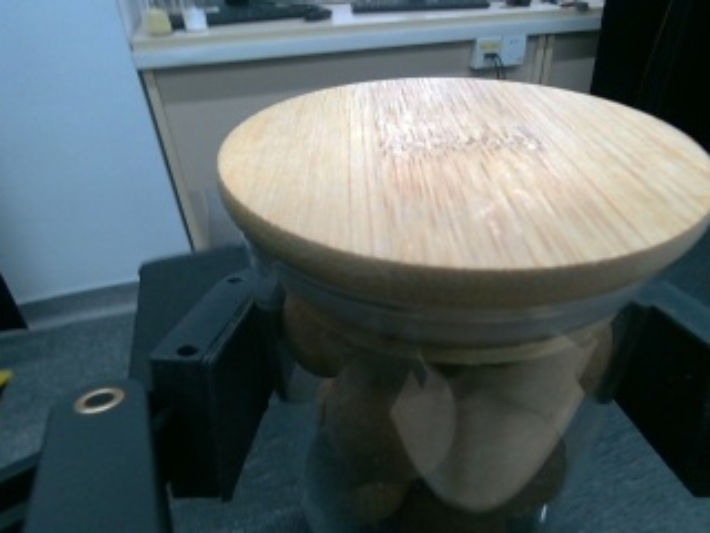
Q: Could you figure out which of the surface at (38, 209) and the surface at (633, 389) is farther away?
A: The surface at (38, 209)
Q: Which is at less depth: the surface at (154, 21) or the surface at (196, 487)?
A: The surface at (196, 487)
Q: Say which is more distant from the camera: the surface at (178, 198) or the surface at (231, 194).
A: The surface at (178, 198)
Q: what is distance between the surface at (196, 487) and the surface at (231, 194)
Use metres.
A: 0.05 m
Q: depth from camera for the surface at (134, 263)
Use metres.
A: 1.51 m
